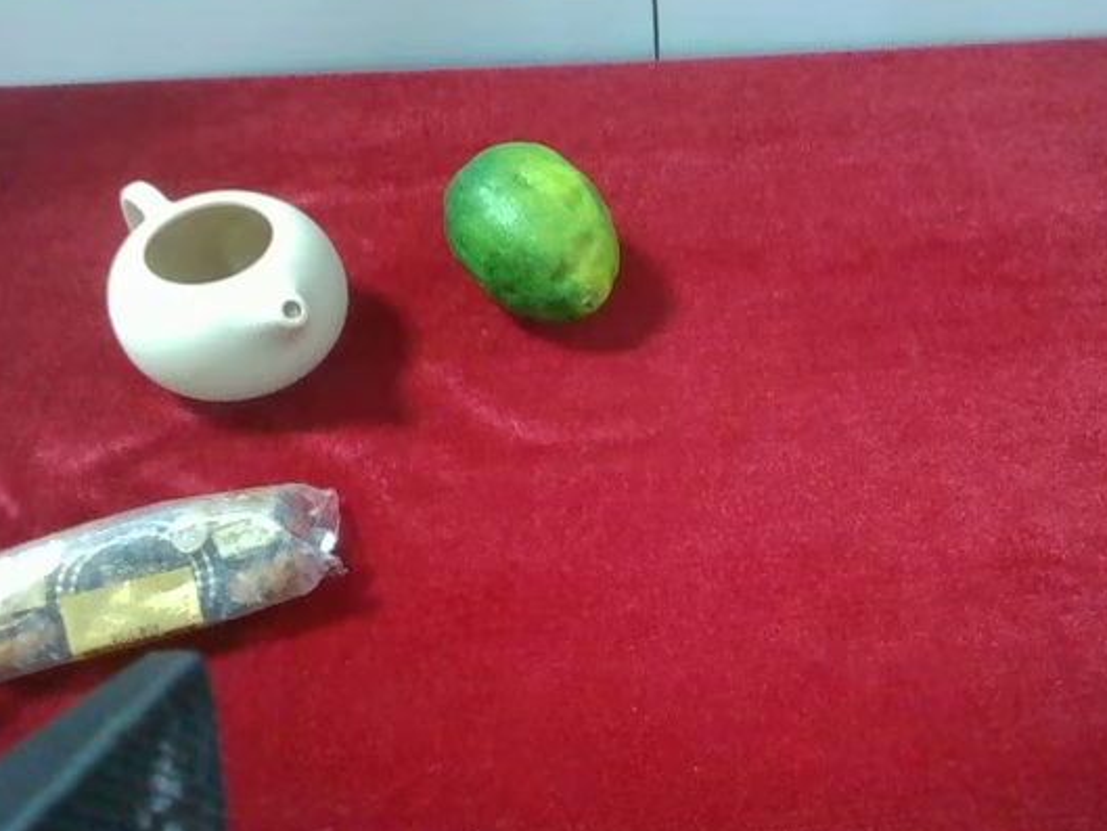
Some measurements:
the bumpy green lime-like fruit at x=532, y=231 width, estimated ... 78 mm
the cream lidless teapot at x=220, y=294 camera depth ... 470 mm
